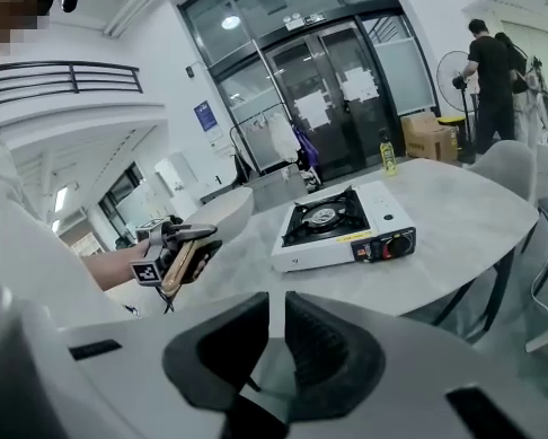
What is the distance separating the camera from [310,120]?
2.483 metres

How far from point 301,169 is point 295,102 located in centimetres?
113.0

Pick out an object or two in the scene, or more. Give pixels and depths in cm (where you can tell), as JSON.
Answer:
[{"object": "glass doors", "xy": [361, 108]}, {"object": "stove", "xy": [345, 229], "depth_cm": 36.6}]

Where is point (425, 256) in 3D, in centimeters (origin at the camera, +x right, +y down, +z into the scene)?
(31.8, 8.2, 28.6)

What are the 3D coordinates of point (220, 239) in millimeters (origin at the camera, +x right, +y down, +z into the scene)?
(-124, 48, 387)

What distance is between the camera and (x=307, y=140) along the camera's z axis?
238.6cm

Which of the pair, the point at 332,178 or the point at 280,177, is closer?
the point at 280,177

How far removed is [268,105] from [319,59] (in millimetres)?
1113

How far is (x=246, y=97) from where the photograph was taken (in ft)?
8.214

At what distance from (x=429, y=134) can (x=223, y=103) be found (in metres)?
3.197

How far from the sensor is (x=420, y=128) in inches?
69.55

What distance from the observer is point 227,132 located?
2526 millimetres

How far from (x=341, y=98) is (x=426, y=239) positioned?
2.810m

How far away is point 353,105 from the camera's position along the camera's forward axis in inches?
88.00

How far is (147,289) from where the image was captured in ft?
5.057

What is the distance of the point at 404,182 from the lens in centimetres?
54.9

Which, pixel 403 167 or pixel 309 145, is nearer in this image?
pixel 403 167
